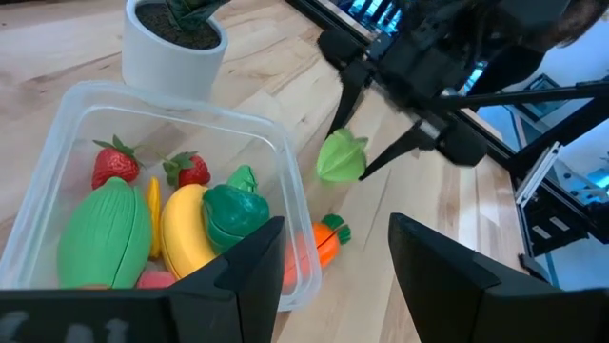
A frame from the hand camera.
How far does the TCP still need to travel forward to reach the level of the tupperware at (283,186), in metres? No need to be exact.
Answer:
That'd be 0.15m.
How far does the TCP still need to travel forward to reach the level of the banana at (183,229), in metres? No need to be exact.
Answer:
That'd be 0.10m.
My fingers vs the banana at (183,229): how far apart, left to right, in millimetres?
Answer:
Something like 99mm left.
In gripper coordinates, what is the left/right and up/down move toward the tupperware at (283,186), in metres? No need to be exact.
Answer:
Move the gripper 0.03m left and 0.04m down.
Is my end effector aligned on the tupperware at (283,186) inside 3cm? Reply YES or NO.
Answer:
NO
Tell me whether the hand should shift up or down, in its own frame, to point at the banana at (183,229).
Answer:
It's down.
